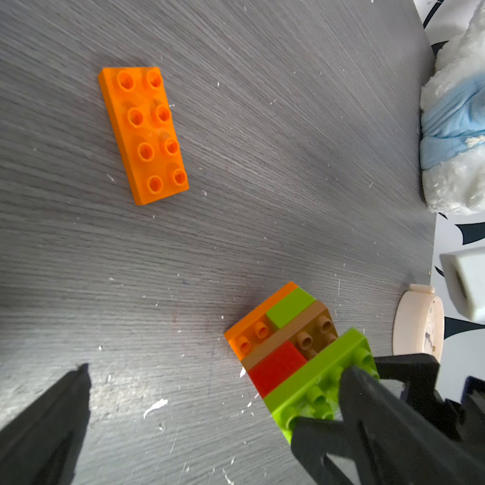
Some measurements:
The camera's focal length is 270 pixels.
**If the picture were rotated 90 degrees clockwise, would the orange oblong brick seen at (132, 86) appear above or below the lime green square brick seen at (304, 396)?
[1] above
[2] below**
[1]

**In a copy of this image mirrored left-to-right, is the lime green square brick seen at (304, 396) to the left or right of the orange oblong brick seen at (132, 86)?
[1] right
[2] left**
[2]

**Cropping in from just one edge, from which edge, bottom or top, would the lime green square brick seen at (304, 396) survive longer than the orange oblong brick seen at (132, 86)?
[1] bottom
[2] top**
[2]

